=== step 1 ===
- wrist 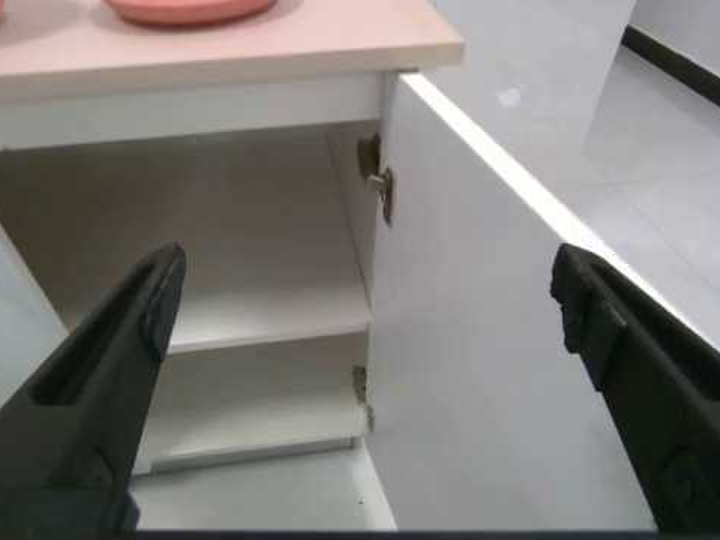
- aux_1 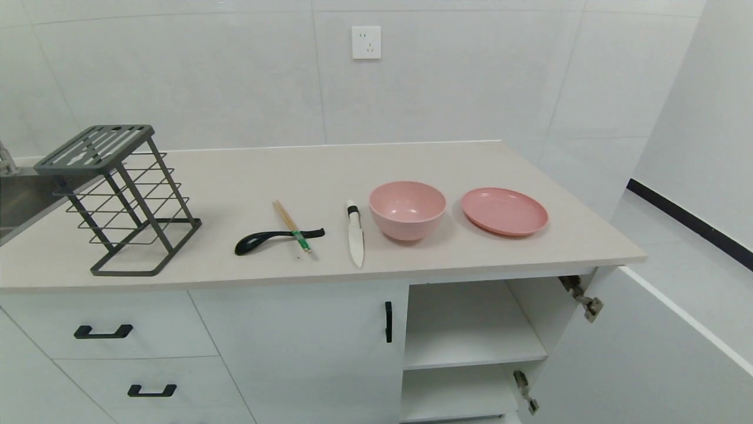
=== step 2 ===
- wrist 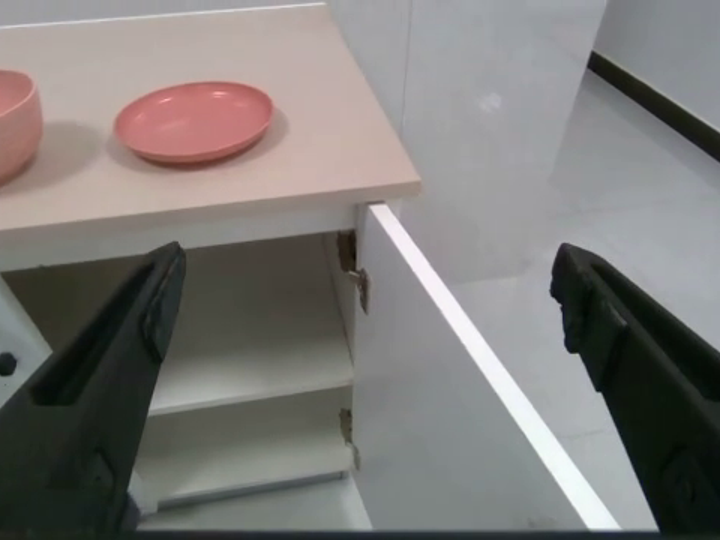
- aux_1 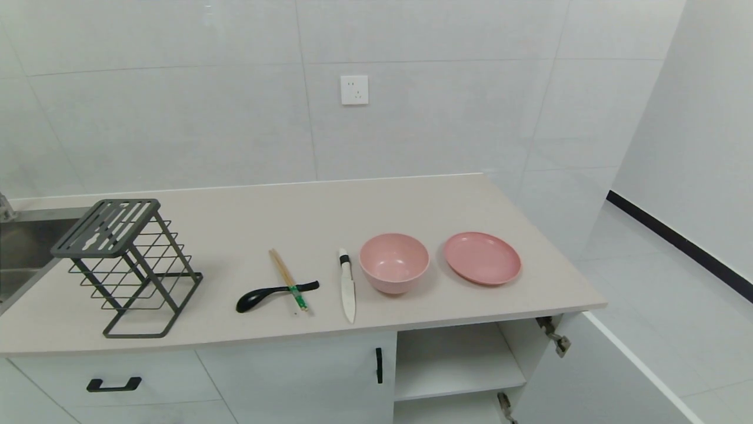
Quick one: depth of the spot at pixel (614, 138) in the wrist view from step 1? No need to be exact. Approx. 1.62 m.
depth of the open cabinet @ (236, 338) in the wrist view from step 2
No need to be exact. Approx. 0.76 m.
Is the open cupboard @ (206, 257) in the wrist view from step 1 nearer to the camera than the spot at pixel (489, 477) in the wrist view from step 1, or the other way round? The spot at pixel (489, 477) in the wrist view from step 1.
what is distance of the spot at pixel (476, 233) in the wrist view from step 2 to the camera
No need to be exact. Approx. 1.40 m.
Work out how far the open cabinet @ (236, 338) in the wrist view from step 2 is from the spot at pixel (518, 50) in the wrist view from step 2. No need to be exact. Approx. 0.82 m.
